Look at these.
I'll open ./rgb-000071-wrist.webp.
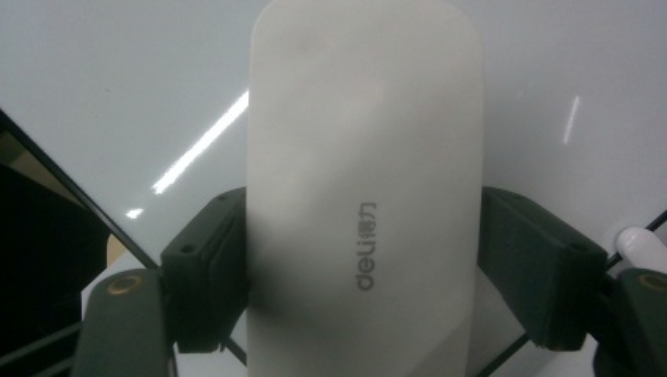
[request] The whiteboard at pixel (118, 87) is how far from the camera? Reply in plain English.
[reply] About 0.106m from the camera.
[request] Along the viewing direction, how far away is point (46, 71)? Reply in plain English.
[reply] 0.105m or so.
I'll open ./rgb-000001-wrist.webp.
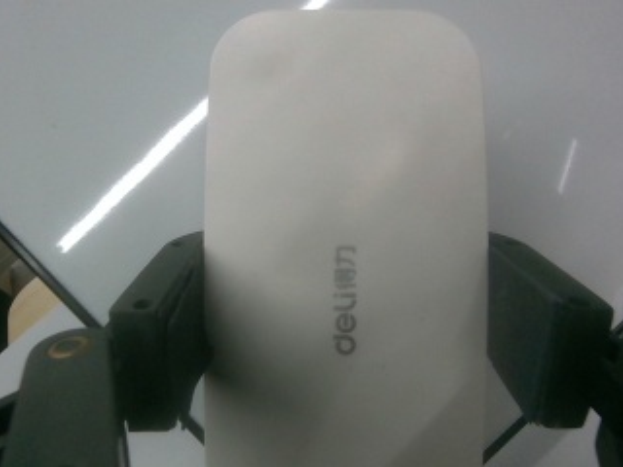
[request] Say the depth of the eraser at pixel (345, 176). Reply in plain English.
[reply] It's roughly 0.090m from the lens.
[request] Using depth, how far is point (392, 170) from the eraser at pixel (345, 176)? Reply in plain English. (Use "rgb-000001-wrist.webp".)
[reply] Roughly 0.010m.
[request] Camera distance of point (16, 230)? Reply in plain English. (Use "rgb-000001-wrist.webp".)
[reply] The camera is 0.112m from point (16, 230).
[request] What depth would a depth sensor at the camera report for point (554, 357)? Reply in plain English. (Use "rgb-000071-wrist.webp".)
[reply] I'd estimate 0.137m.
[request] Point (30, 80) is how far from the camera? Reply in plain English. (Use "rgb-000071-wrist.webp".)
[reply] Around 0.105m.
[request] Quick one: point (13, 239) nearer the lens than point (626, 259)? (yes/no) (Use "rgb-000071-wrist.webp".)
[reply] no
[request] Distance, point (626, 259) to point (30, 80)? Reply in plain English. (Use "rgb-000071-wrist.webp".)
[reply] Estimated: 0.209m.
